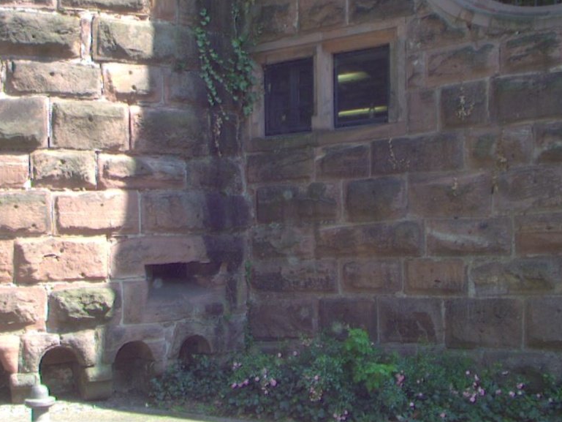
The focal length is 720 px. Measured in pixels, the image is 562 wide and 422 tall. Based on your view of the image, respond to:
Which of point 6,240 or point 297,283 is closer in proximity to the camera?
point 6,240

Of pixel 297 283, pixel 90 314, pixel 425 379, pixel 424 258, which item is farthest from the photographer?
pixel 297 283

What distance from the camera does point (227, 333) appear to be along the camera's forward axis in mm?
7771

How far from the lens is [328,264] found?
767cm

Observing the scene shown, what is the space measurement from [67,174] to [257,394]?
8.92ft

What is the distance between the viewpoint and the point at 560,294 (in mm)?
6648

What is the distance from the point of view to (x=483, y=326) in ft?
22.6

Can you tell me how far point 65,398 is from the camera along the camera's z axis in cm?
701

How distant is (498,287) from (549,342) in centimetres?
66

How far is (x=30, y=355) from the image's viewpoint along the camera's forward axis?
21.6ft

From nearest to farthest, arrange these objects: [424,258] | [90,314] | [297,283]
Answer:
1. [90,314]
2. [424,258]
3. [297,283]

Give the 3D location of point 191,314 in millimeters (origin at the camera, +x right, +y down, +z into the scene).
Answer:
(-954, 1047, 7455)

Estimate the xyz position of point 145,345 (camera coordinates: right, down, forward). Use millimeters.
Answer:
(-1398, 1332, 7234)

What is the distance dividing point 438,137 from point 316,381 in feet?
8.69

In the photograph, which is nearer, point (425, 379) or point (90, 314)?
point (425, 379)

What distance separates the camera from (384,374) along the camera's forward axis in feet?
19.7

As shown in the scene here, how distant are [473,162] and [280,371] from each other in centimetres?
266

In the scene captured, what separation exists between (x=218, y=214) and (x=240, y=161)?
71cm

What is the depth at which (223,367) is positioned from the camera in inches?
303

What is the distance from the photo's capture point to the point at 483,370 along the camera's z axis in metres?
6.90

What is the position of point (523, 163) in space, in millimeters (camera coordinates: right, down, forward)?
(2223, -404, 6873)

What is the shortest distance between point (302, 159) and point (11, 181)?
3.02 metres

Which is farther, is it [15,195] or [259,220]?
[259,220]
